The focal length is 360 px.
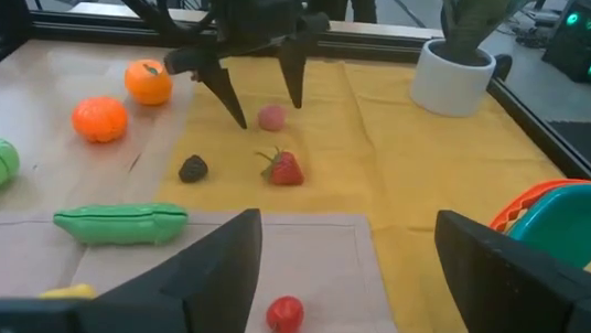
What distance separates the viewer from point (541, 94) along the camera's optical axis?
8.191ft

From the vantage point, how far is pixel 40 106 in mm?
426

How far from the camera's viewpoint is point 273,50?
23.09 inches

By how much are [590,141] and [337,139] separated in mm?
2338

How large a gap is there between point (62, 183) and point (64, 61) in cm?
26.8

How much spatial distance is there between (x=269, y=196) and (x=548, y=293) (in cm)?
29.1

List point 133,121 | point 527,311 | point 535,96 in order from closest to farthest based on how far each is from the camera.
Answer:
point 527,311 → point 133,121 → point 535,96

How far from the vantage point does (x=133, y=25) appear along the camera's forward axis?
0.58 meters

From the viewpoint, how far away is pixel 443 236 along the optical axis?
0.10 m

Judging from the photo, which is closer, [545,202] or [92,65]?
[545,202]

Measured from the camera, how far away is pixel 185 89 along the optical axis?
482 millimetres

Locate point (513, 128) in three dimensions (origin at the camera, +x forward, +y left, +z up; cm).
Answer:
(47.9, -29.7, 5.2)

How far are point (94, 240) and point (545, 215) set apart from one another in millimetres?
325

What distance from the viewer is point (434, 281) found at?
0.932ft

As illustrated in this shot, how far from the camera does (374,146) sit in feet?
1.38

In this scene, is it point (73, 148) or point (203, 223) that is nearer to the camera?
point (203, 223)

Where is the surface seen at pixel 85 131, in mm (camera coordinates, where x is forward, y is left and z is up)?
(367, 211, 35)
